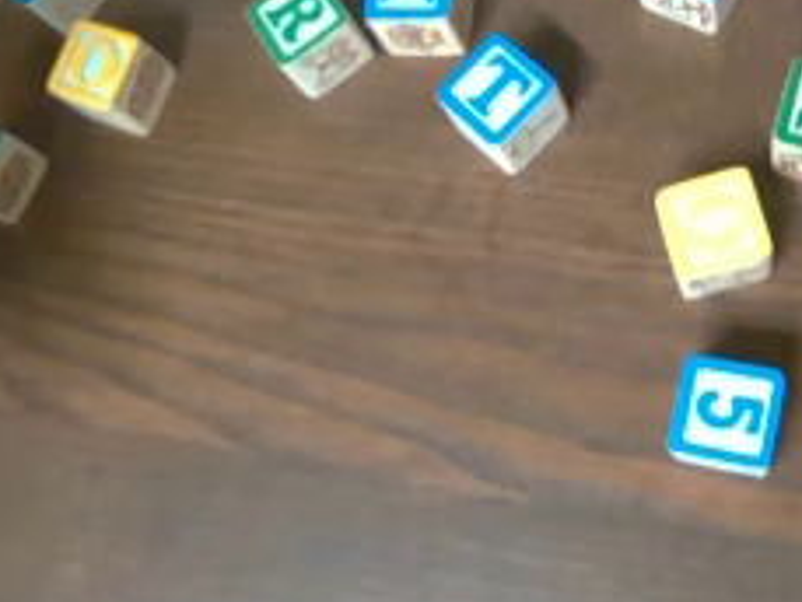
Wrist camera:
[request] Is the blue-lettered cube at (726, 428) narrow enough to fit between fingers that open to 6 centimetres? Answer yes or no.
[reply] yes
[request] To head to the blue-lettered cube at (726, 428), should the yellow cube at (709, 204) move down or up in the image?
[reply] down
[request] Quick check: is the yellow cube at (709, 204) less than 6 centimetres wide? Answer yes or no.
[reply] yes
